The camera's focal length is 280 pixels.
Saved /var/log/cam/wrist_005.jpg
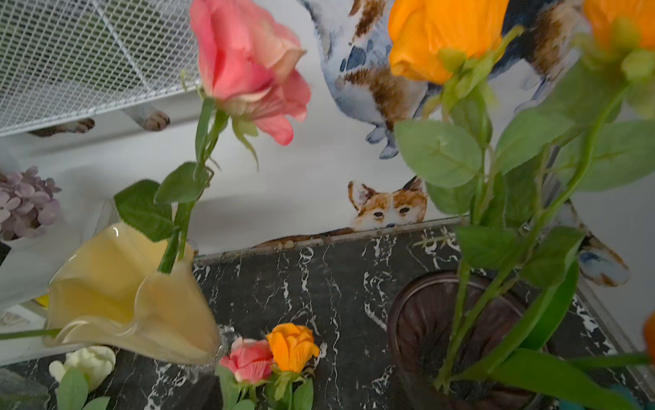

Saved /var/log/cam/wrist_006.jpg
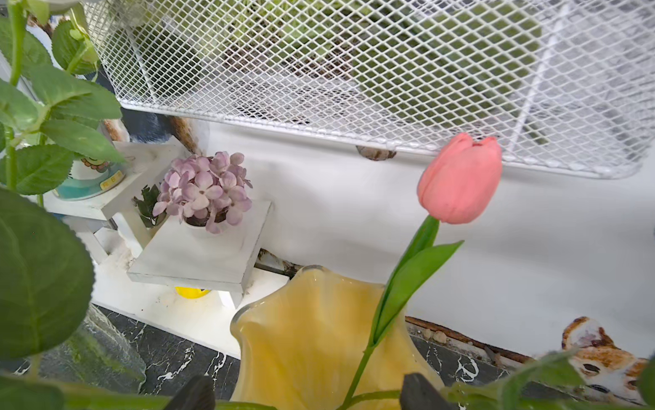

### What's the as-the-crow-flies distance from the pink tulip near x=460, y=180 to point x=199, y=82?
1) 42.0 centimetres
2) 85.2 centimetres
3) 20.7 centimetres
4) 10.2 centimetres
3

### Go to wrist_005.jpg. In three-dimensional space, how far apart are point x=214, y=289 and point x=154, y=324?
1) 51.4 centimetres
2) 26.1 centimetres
2

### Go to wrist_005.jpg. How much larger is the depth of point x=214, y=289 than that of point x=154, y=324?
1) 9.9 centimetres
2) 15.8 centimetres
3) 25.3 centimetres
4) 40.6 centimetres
3

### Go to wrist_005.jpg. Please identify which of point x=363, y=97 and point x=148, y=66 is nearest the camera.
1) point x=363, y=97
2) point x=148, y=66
2

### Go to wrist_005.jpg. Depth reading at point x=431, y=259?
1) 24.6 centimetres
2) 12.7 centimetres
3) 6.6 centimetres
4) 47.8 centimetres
4

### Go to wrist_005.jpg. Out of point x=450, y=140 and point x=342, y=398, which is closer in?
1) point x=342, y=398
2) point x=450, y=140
2

